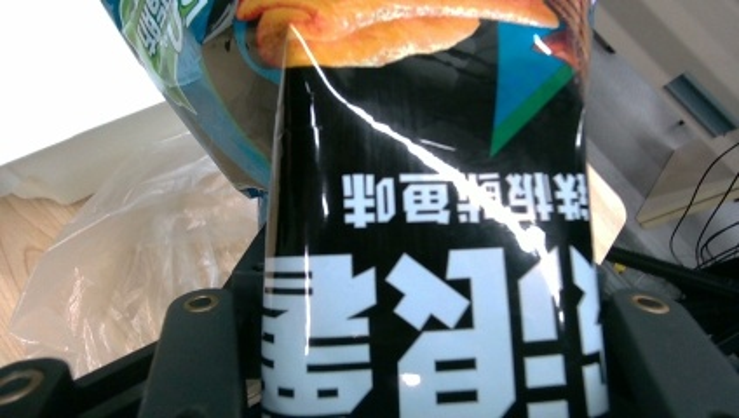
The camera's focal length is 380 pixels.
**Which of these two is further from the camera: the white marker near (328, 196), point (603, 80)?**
not in frame

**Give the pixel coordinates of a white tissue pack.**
not in this picture

**Compare the depth of the bag near (426, 262) and point (25, 162); which is closer to the camera?**
the bag near (426, 262)

